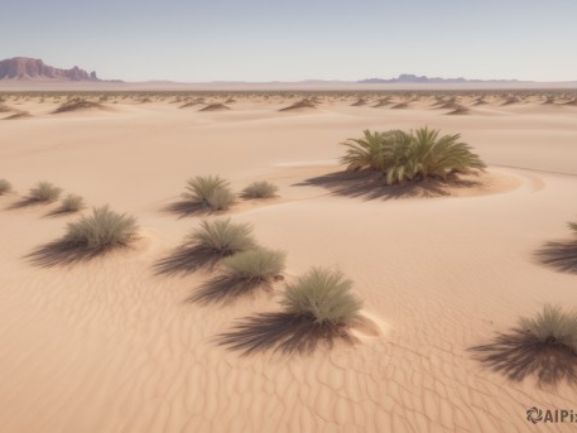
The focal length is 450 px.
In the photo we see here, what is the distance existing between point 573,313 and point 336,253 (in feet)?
11.3

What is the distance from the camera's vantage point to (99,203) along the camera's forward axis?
450 inches

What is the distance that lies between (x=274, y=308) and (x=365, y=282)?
1.52 meters

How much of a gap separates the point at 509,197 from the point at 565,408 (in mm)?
7679

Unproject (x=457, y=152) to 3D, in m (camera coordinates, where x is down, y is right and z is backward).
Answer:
(-1.64, 4.30, -11.68)

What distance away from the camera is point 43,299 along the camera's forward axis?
6.08 meters

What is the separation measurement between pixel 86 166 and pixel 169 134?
8.59m

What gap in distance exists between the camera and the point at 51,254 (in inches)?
302

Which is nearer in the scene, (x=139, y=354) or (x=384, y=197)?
(x=139, y=354)

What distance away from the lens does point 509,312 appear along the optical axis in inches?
217

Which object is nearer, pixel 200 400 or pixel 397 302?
pixel 200 400

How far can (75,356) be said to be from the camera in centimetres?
476

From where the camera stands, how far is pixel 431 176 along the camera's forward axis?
11973 mm

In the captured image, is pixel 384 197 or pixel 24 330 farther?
pixel 384 197

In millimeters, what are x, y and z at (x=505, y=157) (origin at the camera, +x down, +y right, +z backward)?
(-2239, 8167, -17383)

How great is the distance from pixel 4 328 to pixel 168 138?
60.9ft

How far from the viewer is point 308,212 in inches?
388

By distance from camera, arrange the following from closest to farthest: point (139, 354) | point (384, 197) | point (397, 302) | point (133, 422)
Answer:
point (133, 422) < point (139, 354) < point (397, 302) < point (384, 197)

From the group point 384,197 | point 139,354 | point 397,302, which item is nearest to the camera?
point 139,354

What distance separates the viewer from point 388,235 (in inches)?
327

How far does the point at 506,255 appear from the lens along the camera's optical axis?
7276 mm

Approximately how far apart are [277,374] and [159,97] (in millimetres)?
75671

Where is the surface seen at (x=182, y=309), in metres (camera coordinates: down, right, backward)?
(1.22, -1.39, -5.77)
